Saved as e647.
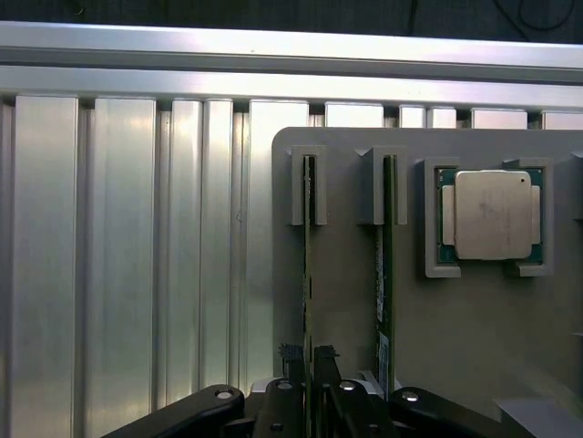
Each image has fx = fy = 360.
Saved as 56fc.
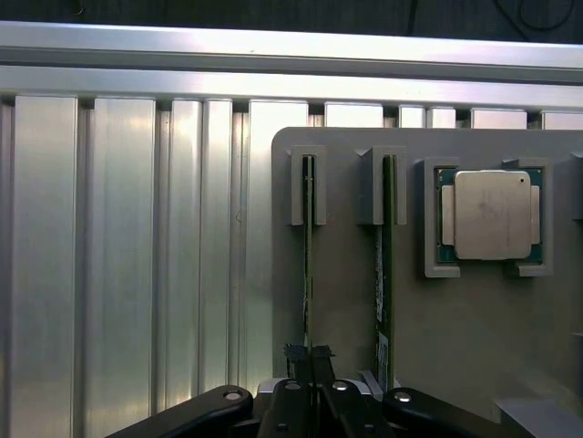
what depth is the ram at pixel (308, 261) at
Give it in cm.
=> 15.6 centimeters
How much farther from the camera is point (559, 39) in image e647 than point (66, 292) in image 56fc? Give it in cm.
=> 91.1 centimeters
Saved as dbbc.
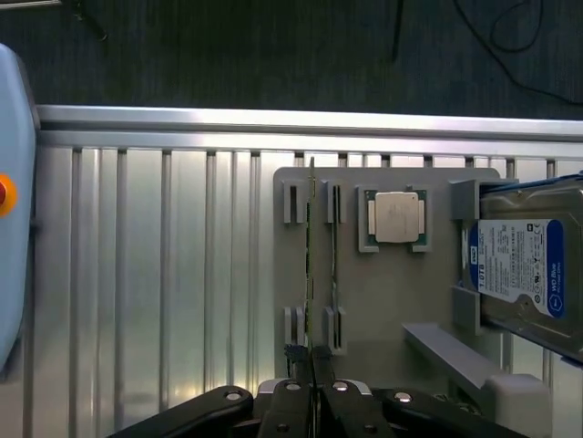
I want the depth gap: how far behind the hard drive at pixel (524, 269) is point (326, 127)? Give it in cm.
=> 9.0 centimeters
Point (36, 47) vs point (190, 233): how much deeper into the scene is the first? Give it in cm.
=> 81.0 centimeters
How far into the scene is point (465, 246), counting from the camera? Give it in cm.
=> 31.1 centimeters
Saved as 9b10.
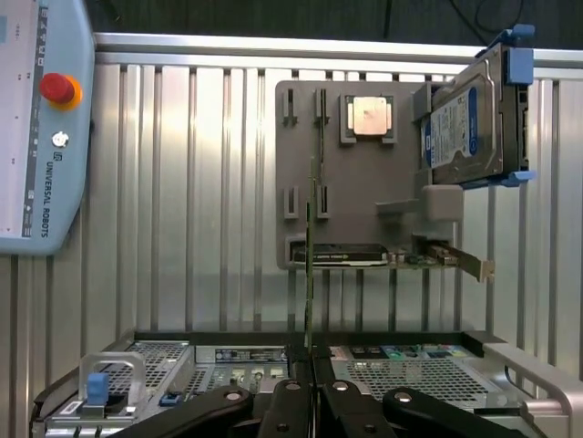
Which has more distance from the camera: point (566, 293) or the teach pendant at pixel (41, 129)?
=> point (566, 293)
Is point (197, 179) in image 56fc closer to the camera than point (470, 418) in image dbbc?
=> no
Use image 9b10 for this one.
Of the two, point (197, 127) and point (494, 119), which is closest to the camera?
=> point (494, 119)
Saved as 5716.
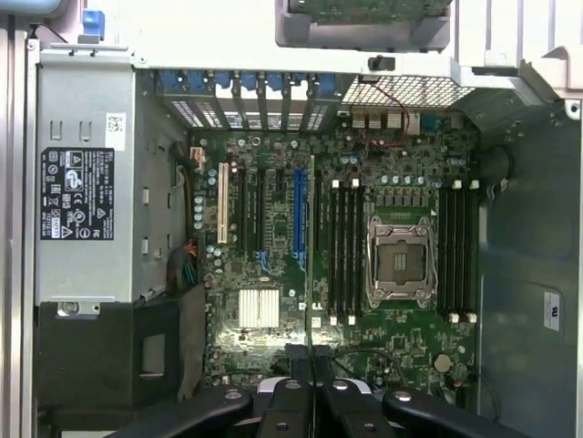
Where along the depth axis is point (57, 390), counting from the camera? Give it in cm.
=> 24.5 centimeters
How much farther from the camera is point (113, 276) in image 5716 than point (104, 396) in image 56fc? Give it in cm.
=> 6.5 centimeters
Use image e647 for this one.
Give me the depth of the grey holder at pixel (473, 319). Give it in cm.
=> 18.4 centimeters
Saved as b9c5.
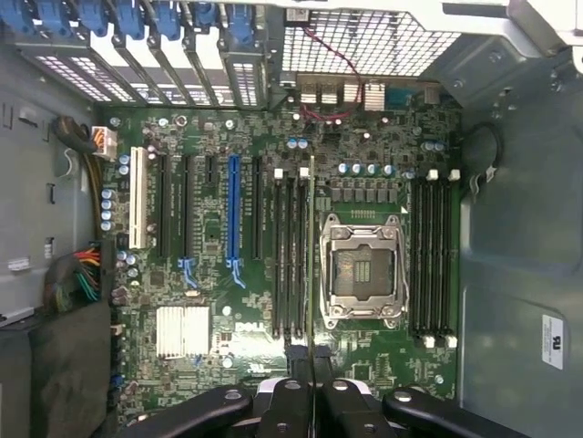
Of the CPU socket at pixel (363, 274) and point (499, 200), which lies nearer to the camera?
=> point (499, 200)
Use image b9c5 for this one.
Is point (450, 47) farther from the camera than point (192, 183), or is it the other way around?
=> point (192, 183)
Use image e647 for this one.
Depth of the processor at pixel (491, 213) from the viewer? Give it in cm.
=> 17.0 centimeters
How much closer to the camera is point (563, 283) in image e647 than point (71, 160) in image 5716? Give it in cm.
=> 6.1 centimeters
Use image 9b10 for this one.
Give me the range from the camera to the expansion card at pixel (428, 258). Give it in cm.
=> 37.0 centimeters
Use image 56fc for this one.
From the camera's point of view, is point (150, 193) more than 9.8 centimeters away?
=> yes
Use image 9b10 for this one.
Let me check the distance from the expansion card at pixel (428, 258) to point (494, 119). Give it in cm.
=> 15.1 centimeters
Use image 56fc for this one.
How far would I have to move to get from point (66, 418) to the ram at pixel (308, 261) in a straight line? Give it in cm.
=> 15.2 centimeters
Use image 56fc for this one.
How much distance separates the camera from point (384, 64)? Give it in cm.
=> 19.2 centimeters
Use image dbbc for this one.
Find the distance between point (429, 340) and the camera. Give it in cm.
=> 28.6 centimeters
